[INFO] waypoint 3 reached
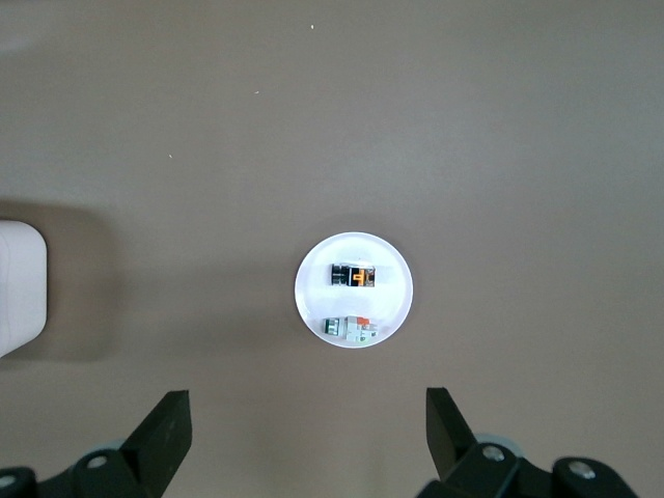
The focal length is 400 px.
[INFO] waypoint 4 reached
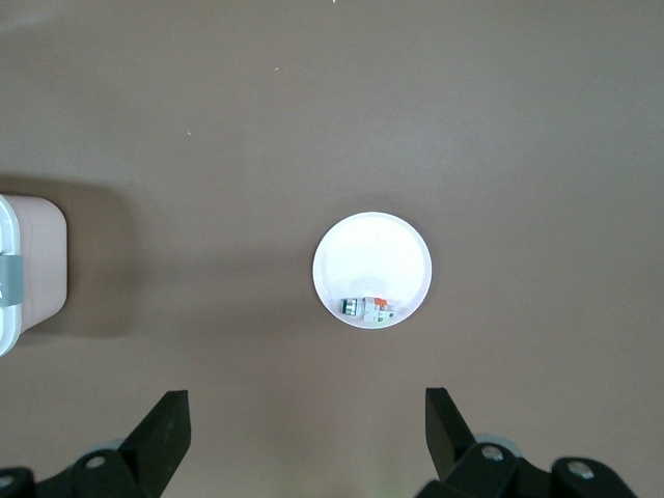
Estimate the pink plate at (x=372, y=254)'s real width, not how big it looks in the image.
7.3 in
